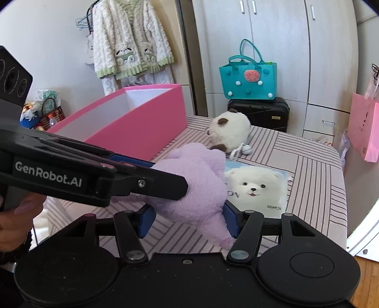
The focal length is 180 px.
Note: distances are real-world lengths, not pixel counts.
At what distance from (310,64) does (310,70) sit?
41 mm

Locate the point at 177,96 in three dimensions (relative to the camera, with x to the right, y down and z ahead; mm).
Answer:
(-21, -144, 354)

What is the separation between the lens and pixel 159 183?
0.364 ft

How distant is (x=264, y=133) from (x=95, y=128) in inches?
15.95

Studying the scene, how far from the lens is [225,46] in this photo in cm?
86.0

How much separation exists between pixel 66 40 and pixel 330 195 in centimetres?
174.3

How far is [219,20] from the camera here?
0.764 meters

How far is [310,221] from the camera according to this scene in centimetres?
17.7

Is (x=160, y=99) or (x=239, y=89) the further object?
(x=239, y=89)

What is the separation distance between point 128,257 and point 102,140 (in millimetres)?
202

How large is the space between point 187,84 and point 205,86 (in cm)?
21.4

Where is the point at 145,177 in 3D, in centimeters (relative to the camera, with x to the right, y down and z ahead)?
(-2.4, 0.8, 10.2)

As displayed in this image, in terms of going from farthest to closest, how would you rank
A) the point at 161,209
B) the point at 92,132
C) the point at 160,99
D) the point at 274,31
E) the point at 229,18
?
the point at 229,18 → the point at 274,31 → the point at 92,132 → the point at 160,99 → the point at 161,209

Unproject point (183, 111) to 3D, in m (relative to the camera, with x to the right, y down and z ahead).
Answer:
(-0.008, -0.119, 0.390)

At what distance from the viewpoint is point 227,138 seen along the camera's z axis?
286 millimetres

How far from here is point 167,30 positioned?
3.272ft

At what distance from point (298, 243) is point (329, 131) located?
1191mm

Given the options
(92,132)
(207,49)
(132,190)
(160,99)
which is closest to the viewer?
(132,190)

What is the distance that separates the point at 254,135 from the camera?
13.91 inches

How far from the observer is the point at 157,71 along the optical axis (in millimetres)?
1156

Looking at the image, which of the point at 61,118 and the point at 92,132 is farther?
the point at 61,118

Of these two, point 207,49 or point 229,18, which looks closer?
point 229,18

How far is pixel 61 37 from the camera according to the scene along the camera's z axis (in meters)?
0.857
